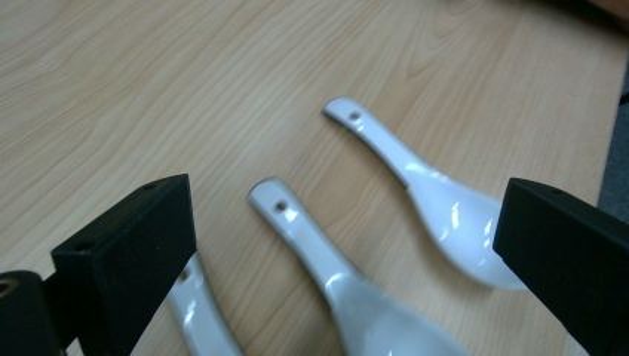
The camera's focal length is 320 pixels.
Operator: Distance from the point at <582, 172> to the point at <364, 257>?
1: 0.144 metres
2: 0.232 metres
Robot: 1
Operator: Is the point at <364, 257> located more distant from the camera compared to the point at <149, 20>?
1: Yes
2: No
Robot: 2
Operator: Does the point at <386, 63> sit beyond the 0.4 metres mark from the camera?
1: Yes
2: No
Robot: 2
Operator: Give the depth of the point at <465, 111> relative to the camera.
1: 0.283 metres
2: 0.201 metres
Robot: 2
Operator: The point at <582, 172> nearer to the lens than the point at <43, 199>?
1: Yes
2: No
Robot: 2
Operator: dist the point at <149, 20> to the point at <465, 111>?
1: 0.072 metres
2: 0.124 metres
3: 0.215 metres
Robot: 3
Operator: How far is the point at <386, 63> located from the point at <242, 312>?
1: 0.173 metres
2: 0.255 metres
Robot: 1
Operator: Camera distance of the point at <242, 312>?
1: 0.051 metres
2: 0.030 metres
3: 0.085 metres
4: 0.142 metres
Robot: 4
